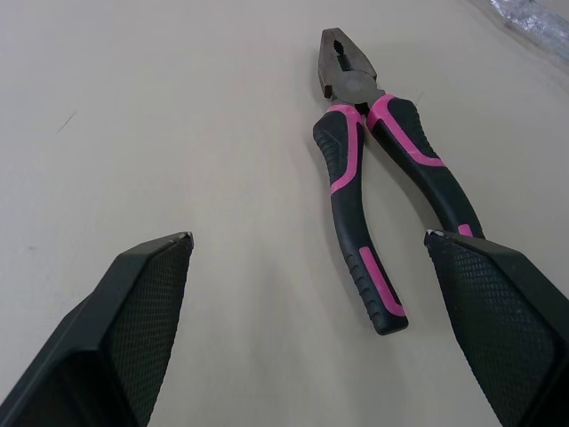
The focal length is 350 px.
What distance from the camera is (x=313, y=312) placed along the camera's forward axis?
0.130 m

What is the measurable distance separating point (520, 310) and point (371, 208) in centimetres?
8.4

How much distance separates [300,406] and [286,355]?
0.68 inches

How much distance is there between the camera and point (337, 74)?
0.172 m

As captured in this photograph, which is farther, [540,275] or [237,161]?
[237,161]

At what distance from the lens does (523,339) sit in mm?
63

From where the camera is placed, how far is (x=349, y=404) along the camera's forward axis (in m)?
0.116

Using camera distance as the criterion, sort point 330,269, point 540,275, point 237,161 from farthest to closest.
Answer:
point 237,161, point 330,269, point 540,275

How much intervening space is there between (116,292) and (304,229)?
0.090 m

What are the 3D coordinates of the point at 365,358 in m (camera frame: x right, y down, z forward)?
(0.029, 0.050, 0.120)

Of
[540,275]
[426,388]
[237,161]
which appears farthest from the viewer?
[237,161]

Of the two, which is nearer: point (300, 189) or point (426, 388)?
point (426, 388)

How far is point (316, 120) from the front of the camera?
166mm

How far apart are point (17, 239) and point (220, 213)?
94 mm

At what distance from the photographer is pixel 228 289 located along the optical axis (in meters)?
0.137

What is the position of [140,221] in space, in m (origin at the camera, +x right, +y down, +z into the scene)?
(-0.062, 0.004, 0.153)

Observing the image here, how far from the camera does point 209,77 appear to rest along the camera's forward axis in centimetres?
18.8

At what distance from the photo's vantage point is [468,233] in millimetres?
127

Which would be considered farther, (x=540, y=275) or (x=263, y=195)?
(x=263, y=195)

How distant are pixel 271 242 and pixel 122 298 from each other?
84 millimetres

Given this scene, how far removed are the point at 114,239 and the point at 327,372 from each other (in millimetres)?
103

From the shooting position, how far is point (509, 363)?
6.7 cm

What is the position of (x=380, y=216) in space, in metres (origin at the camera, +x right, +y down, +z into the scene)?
(0.040, 0.001, 0.143)
